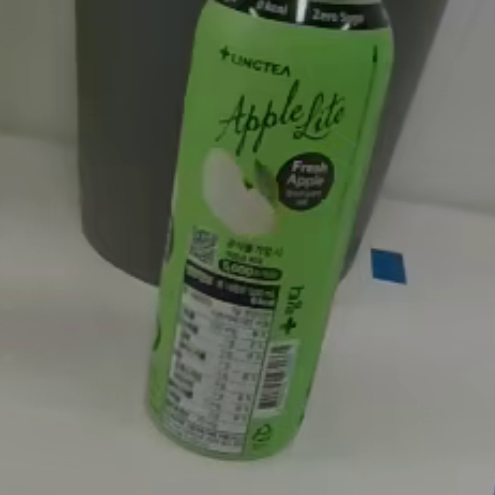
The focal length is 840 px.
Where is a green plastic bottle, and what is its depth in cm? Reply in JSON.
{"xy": [290, 80], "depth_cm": 24.4}
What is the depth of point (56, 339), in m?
0.370
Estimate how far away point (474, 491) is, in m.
0.319
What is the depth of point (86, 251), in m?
0.446
